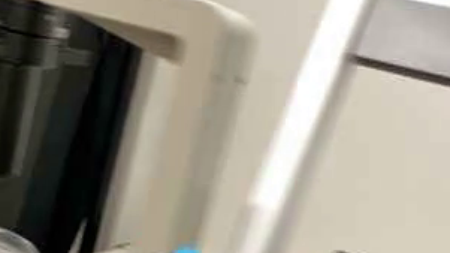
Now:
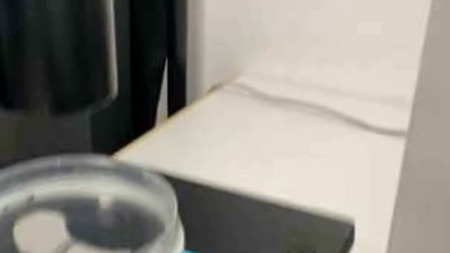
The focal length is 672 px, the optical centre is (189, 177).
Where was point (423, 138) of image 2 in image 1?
[152, 202]
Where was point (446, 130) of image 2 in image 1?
[162, 199]
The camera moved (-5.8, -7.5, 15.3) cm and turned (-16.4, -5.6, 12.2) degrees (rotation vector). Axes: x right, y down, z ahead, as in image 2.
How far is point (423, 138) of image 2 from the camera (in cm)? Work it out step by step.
In image 1: (152, 202)
Lens distortion: small
Without the rotation = (152, 202) rotated by (16.4, 5.6, -12.2) degrees = (203, 8)
Shift in x = 203 − 423 = -220 px
Pixels from centre = 203 − 189 = 14 px
Depth = (focal length × move right − pixels from centre × move ahead) / shift = (672 × (-5.8) − 14 × 15.3) / (-220) = (-3897.6 − 214.2) / (-220) = -4111.8 / (-220) = 18.7 cm
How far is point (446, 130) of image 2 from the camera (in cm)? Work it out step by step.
In image 1: (162, 199)
Lens distortion: small
Without the rotation = (162, 199) rotated by (16.4, 5.6, -12.2) degrees = (212, 2)
Shift in x = 212 − 446 = -234 px
Pixels from centre = 212 − 189 = 23 px
Depth = (focal length × move right − pixels from centre × move ahead) / shift = (672 × (-5.8) − 23 × 15.3) / (-234) = (-3897.6 − 351.9) / (-234) = -4249.5 / (-234) = 18.2 cm
